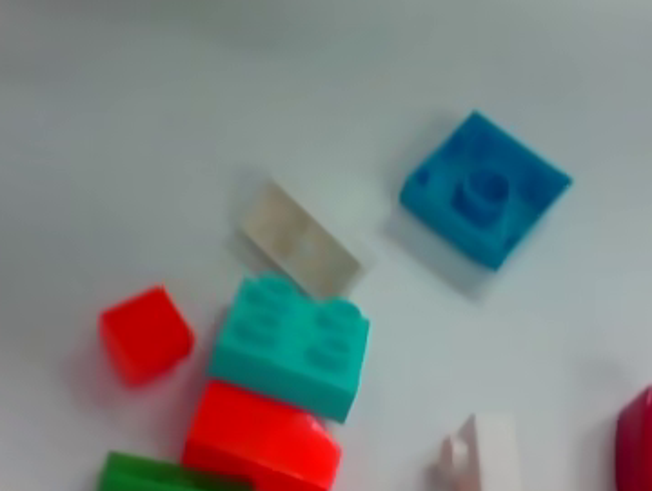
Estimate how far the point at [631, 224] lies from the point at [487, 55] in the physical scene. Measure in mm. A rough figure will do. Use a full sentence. A straight line from the point at [487, 55] to the point at [631, 224] would be 62 millimeters long.
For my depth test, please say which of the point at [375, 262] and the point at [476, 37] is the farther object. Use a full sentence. Between the point at [375, 262] and the point at [476, 37], the greater distance from the camera belongs to the point at [476, 37].
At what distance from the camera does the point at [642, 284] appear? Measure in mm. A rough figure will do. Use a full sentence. The camera is separated from the point at [642, 284] by 284 millimeters.
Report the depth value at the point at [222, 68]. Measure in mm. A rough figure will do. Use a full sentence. From where the picture was taken, the point at [222, 68] is about 295 millimeters away.
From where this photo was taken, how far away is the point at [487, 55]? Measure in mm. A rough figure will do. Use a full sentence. The point at [487, 55] has a depth from the camera of 315 millimeters.
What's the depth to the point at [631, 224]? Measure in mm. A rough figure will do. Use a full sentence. The distance between the camera and the point at [631, 224] comes out to 294 millimeters.
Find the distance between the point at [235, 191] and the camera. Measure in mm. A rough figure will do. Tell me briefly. The point at [235, 191] sits 275 millimeters from the camera.
